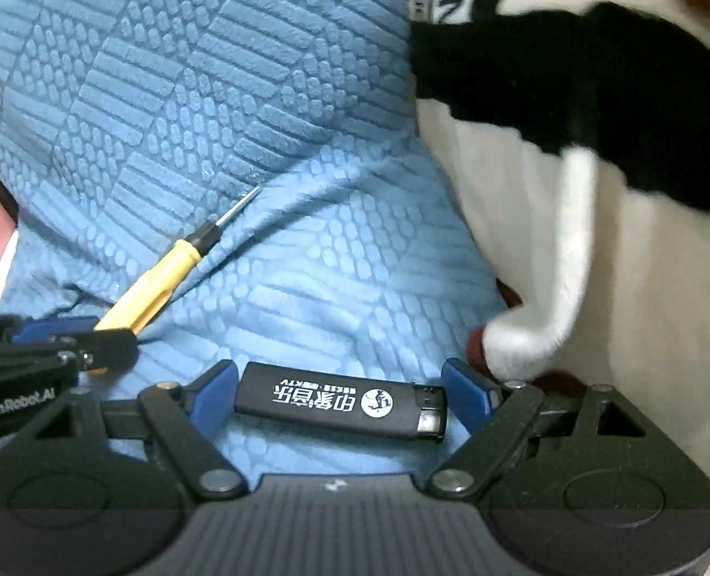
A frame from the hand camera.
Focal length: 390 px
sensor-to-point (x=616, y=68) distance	9 centimeters
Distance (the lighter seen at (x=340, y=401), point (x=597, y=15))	17 centimeters
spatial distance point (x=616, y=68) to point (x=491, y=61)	8 centimeters
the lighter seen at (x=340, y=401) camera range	14 centimeters
